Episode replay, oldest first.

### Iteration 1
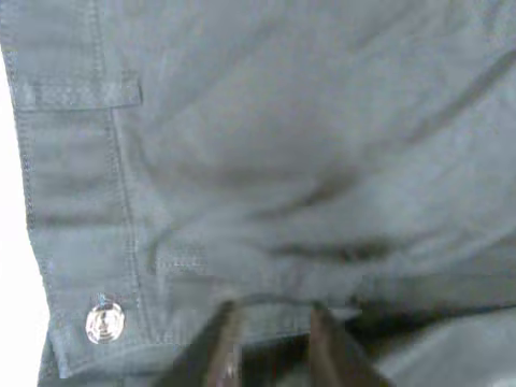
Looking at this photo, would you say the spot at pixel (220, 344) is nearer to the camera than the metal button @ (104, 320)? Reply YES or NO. YES
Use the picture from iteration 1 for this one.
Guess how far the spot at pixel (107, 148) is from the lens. Maybe 6.6 inches.
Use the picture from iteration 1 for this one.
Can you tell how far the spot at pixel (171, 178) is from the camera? It's 7.0 inches away.

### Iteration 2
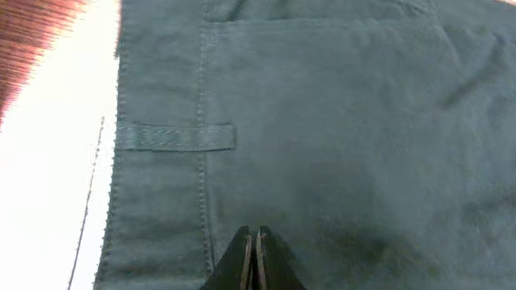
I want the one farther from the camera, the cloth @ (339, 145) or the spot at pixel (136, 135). The more distant is the cloth @ (339, 145).
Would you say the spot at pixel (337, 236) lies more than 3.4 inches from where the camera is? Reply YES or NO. YES
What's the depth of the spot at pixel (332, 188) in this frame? Its depth is about 5.7 inches.

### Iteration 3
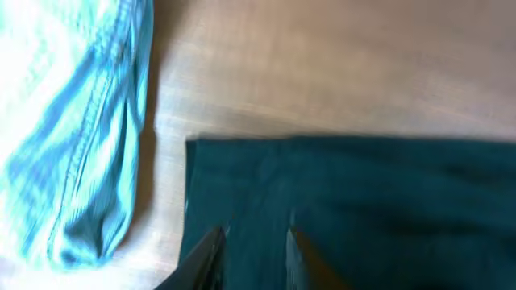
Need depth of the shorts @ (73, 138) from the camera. About 7.3 inches from the camera.
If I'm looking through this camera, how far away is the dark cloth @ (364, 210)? Looks like 9.6 inches.

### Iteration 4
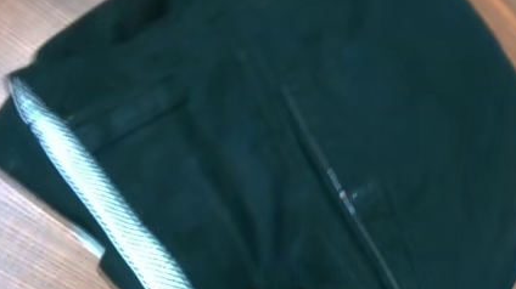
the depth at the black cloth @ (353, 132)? Its depth is about 11.3 inches.
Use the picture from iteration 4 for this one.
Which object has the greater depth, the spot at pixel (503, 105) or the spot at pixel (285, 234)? The spot at pixel (503, 105) sits farther back.
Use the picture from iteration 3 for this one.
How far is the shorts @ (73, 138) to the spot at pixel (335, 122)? ~8.4 inches
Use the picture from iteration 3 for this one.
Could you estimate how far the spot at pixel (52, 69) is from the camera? Roughly 6.9 inches from the viewpoint.
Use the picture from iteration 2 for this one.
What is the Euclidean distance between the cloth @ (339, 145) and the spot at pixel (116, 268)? Close to 4.9 inches.
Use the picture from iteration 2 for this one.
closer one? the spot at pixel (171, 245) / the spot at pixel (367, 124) It looks like the spot at pixel (171, 245) is nearer.
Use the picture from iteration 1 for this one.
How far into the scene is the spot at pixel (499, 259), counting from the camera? I'd estimate 10.6 inches.
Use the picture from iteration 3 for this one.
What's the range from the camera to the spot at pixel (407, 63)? Its depth is about 9.9 inches.
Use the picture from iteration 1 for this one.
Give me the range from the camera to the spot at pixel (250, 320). About 7.8 inches.
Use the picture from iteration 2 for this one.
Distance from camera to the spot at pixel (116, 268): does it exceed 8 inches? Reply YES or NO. NO
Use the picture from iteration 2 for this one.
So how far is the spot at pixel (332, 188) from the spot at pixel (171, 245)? ~3.4 inches
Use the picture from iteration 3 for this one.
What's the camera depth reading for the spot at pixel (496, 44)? Looks like 10.3 inches.
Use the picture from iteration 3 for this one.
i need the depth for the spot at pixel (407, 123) Roughly 9.9 inches from the viewpoint.
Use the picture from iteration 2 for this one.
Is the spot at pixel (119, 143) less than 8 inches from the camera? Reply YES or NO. YES
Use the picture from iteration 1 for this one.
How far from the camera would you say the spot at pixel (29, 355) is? The spot at pixel (29, 355) sits about 6.5 inches away.
